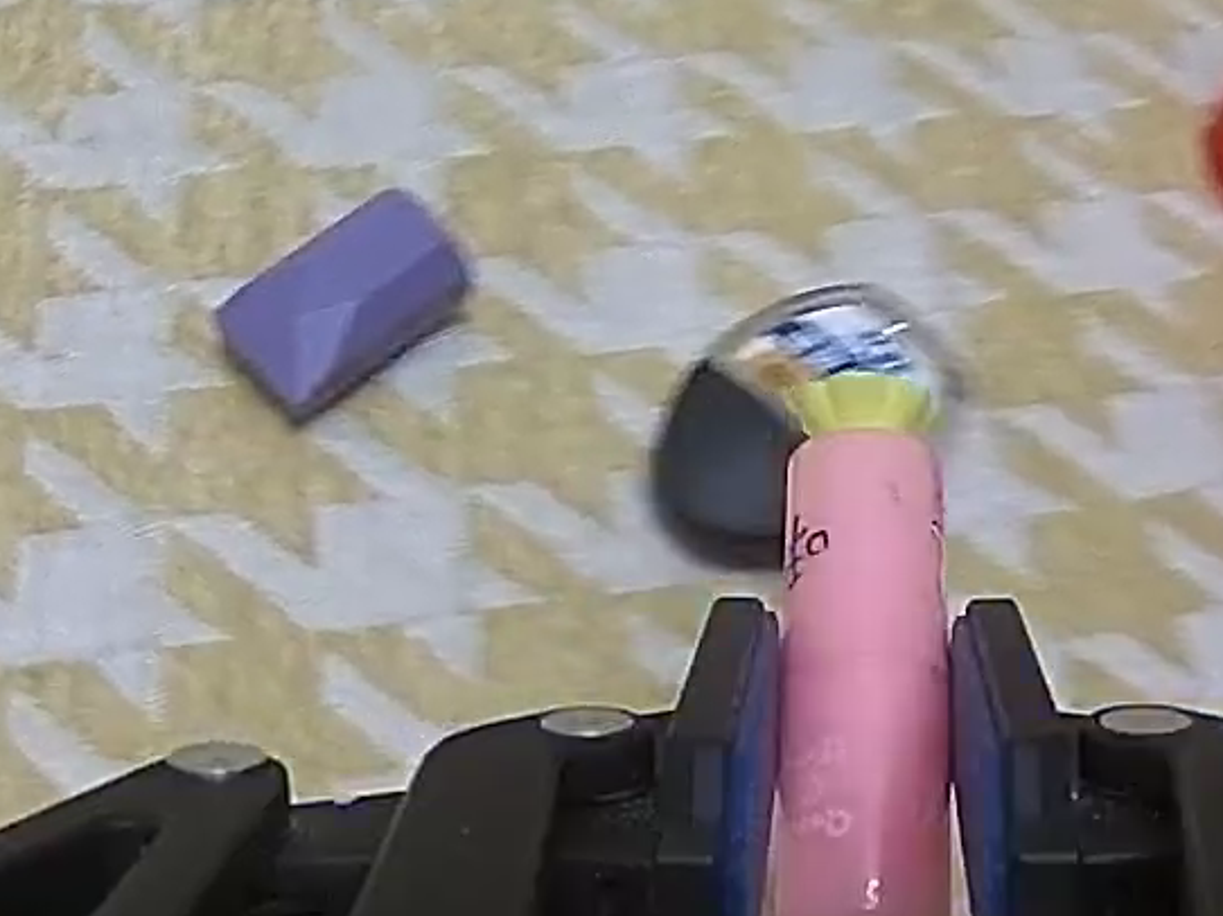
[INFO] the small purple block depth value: 25.3 centimeters.
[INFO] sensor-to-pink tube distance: 14.8 centimeters.
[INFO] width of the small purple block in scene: 2.3 centimeters.
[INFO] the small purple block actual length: 3.8 centimeters.
